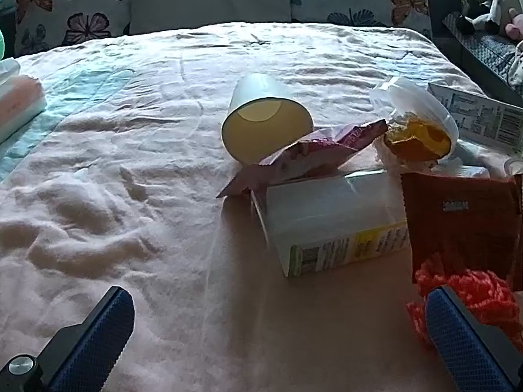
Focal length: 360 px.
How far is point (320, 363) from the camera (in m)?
0.187
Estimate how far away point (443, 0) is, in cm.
126.2
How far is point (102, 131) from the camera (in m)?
0.378
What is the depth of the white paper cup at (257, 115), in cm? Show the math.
True size ~ 6.4 cm
Edges: (222, 136), (290, 96)
Apparent size = sqrt((290 - 222)**2 + (136 - 96)**2) = 79 px
Depth = focal length * true size / apparent size = 360 * 6.4 / 79 = 29.2 cm
